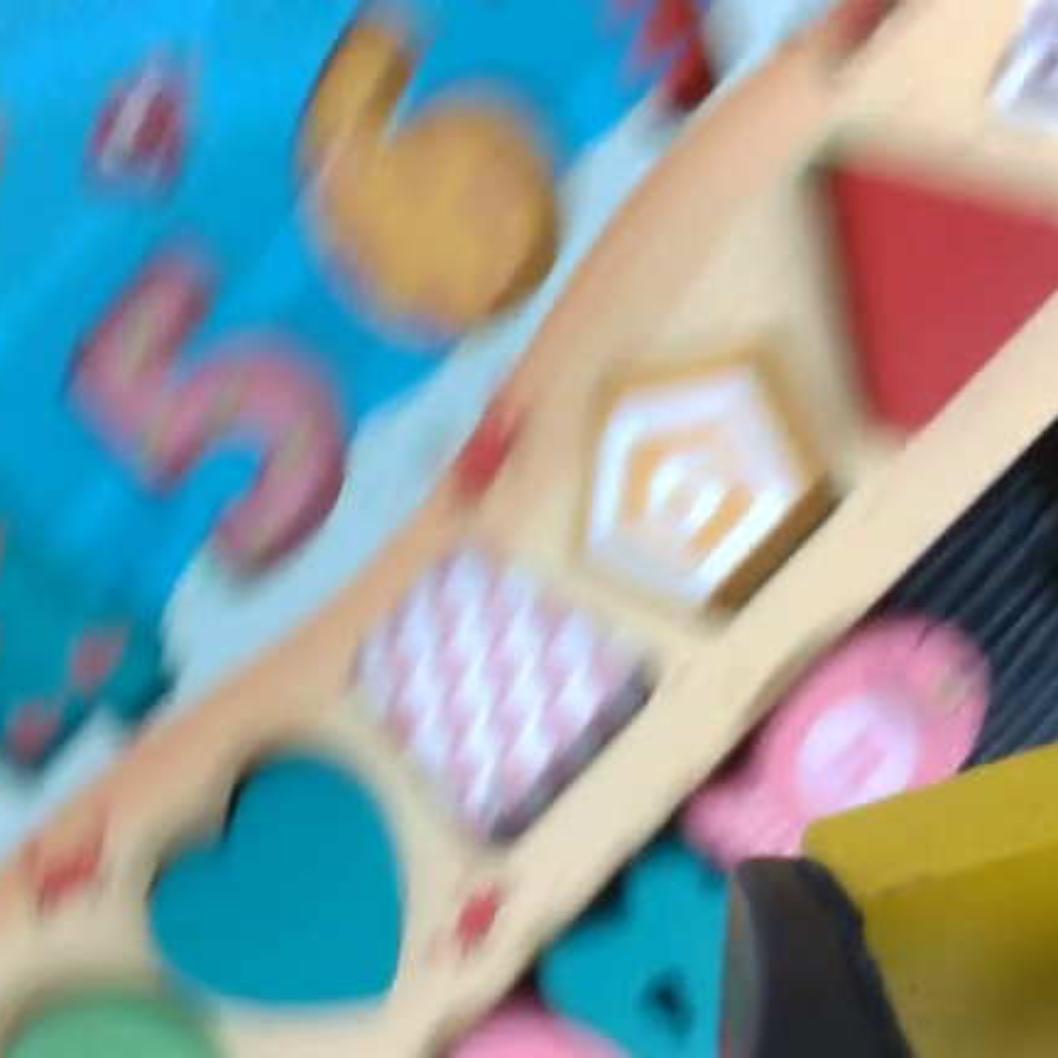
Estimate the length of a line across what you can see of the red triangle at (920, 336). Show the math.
Actual size: about 3.0 cm
Edge pixels: (892, 421), (970, 189)
Size in pixels = sqrt((970 - 892)^2 + (421 - 189)^2) = 245 px
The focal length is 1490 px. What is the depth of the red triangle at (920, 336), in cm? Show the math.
Distance from the camera = focal length * actual size / size in pixels = 1490 * 3.0 / 245 = 18.2 cm
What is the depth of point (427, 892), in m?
0.21
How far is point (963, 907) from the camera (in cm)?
10.8
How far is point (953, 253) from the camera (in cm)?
19.1
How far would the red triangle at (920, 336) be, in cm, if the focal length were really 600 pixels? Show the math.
Distance from the camera = focal length * actual size / size in pixels = 600 * 3.0 / 245 = 7.3 cm
